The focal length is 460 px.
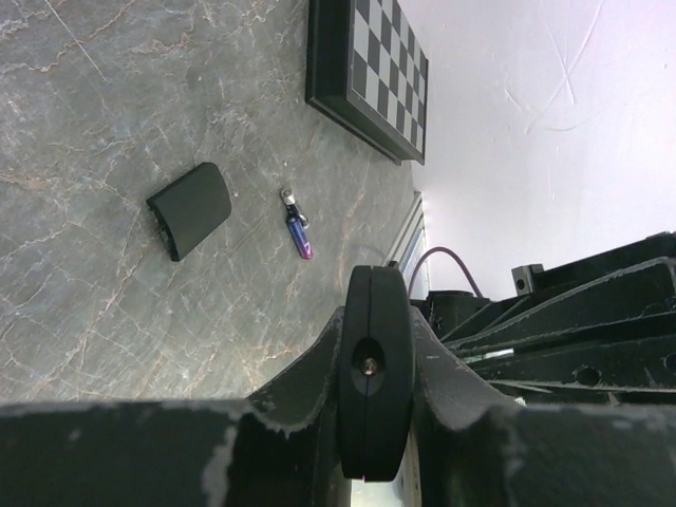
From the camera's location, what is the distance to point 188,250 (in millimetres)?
271

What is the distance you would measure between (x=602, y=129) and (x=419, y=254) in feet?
1.194

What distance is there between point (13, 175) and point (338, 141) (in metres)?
0.324

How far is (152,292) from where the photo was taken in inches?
10.06

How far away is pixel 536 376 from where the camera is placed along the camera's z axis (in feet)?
0.609

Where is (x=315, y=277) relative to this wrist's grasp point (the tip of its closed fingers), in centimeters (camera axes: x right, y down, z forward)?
(-3.4, 0.4, 29.1)

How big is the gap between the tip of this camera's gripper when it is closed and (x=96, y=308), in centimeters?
14.7

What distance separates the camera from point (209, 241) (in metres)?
0.296

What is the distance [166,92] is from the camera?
257 millimetres

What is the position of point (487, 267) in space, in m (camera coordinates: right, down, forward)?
(0.290, 0.028, 0.860)

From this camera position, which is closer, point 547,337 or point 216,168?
point 547,337

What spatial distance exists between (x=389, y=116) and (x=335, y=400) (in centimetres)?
45.5

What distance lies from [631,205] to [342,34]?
0.577 metres

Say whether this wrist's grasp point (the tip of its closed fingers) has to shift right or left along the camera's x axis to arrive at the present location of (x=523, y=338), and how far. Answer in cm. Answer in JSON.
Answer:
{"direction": "right", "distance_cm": 6.7}

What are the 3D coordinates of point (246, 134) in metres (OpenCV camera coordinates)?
(-0.063, -0.083, 0.327)

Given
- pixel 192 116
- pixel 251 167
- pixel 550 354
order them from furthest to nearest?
pixel 251 167 → pixel 192 116 → pixel 550 354

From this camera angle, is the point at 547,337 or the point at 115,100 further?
the point at 115,100

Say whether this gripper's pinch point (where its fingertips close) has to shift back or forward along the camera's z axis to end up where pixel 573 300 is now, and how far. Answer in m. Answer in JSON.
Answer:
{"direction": "forward", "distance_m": 0.035}

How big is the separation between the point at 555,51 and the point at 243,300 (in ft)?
1.909

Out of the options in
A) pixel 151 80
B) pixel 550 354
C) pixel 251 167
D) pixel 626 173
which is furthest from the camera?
pixel 626 173

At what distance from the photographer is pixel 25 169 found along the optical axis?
0.192 meters

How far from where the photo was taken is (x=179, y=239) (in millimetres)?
261

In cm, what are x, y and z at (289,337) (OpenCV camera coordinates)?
(-4.0, 7.2, 39.8)

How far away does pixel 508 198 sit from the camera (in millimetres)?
772

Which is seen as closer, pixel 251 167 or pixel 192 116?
pixel 192 116

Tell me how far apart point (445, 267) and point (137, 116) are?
2.392 ft

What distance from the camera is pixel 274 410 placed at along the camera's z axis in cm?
7.1
